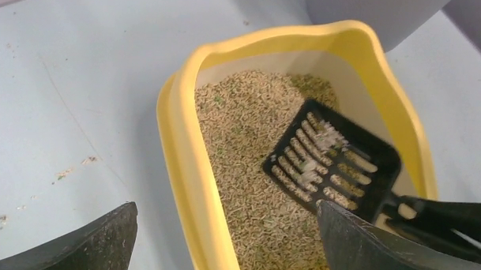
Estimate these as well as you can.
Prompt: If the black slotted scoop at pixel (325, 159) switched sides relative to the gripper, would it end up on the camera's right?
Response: No.

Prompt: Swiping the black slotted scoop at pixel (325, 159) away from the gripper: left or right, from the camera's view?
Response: Right.

